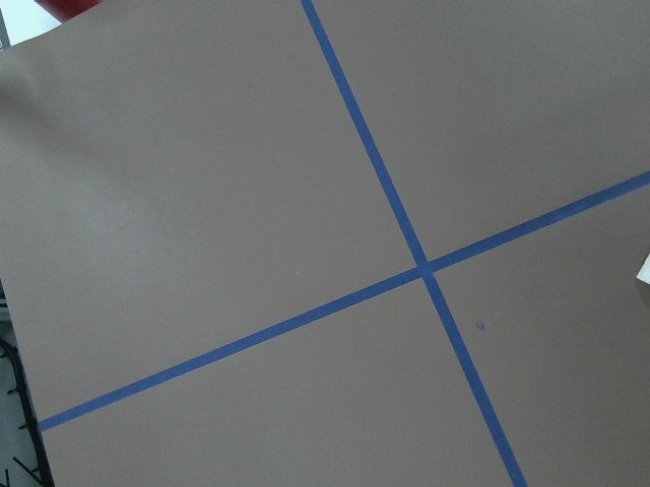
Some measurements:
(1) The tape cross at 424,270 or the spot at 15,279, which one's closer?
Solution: The tape cross at 424,270
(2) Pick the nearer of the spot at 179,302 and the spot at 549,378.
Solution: The spot at 549,378
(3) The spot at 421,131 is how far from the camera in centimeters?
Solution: 42 centimeters
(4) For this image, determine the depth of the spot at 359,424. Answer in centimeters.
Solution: 40 centimeters
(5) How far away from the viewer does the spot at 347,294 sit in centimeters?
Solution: 42 centimeters
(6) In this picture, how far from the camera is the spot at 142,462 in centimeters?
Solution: 43 centimeters
